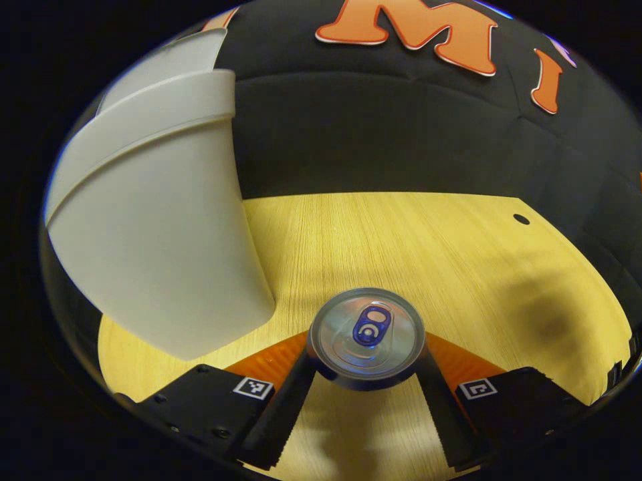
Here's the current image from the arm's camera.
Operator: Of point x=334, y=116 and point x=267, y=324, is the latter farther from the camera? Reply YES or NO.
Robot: NO
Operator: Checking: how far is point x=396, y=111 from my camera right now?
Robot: About 33.0 centimeters.
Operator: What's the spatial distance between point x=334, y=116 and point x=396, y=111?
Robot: 12.4 centimeters or so.
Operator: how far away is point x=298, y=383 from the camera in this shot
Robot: I'd say 8.8 centimeters.
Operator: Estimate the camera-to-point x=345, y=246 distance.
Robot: Looks like 36.9 centimeters.
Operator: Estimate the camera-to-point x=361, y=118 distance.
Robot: 35.0 centimeters or so.
